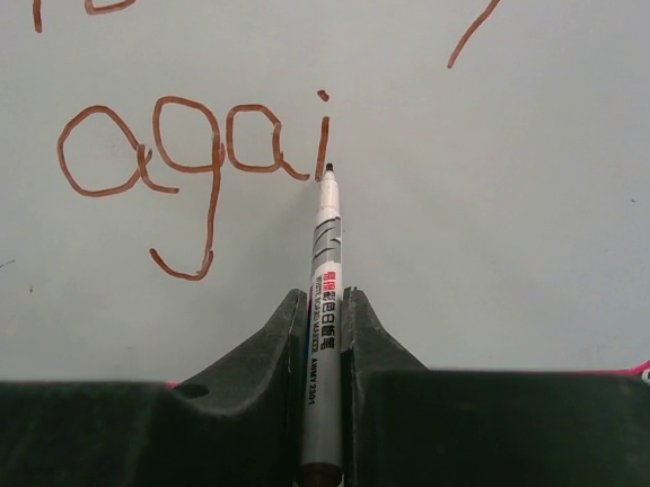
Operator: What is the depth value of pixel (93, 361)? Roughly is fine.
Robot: about 26 centimetres
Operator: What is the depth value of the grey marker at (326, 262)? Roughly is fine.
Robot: about 16 centimetres
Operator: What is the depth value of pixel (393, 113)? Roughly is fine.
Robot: about 20 centimetres
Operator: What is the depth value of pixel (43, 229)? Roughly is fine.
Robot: about 22 centimetres
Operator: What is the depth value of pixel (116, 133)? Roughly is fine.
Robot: about 20 centimetres
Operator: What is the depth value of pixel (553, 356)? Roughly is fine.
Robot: about 29 centimetres
